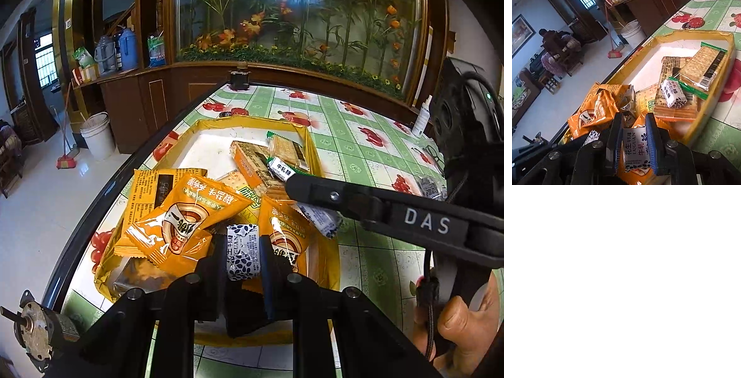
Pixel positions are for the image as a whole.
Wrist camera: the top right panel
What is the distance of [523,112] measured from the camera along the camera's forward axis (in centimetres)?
367.7

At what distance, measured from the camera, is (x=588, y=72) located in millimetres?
2596

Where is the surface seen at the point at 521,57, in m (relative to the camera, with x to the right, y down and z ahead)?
(-3.587, -1.100, 3.832)

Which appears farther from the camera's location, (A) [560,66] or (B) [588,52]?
(B) [588,52]

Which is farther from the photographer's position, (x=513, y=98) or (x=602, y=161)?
(x=513, y=98)

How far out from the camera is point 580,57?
3563mm

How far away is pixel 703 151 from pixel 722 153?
0.91 inches

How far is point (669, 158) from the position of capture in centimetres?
7.2

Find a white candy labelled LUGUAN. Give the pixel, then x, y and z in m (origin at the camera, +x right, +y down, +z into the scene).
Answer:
[635, 149], at (0.007, 0.045, 0.106)

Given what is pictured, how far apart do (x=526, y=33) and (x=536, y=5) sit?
1005mm

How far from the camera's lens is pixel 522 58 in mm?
3858

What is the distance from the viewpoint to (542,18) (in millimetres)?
3786

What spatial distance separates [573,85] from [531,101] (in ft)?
7.582

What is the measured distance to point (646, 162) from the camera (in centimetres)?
9.9

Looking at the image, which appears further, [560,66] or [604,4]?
[560,66]

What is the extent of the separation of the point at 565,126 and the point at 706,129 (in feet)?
1.007

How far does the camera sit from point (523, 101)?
366.7cm

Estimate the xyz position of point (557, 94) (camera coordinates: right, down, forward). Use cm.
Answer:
(-146.8, 7.1, 284.0)

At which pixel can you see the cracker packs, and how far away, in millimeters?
[702,64], 172 millimeters
